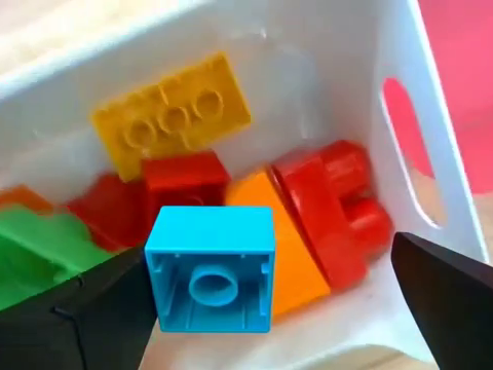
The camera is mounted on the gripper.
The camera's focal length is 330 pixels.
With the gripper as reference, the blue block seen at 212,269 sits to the left.
